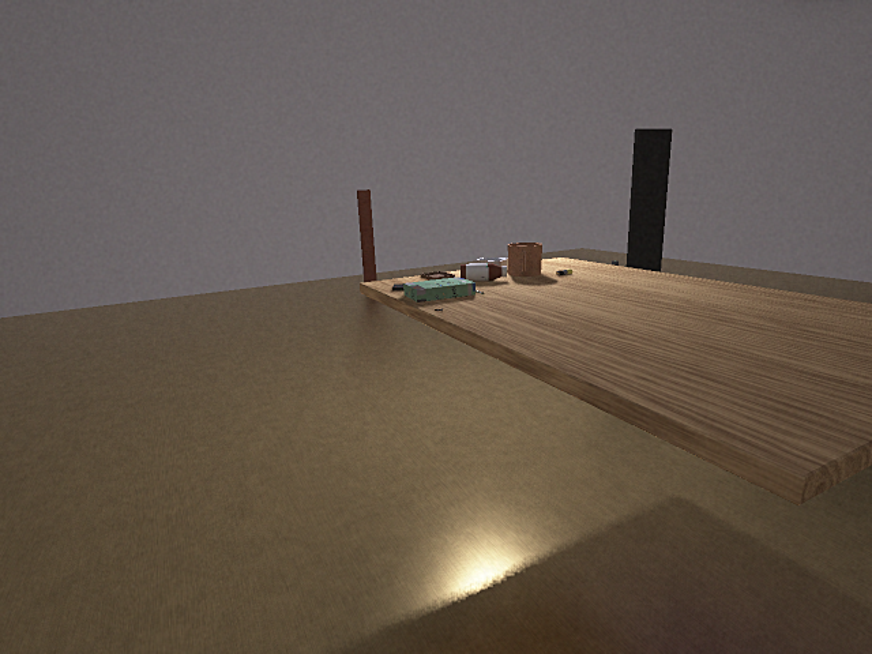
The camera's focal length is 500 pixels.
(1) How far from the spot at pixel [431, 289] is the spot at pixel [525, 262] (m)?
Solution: 0.35 meters
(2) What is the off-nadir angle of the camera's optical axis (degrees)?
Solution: 74 degrees
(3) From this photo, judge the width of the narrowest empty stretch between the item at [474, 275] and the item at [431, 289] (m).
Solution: 0.07 meters
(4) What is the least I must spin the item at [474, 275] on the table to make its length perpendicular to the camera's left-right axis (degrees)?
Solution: 86 degrees
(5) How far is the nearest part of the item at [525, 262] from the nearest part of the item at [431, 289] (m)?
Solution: 0.21 meters
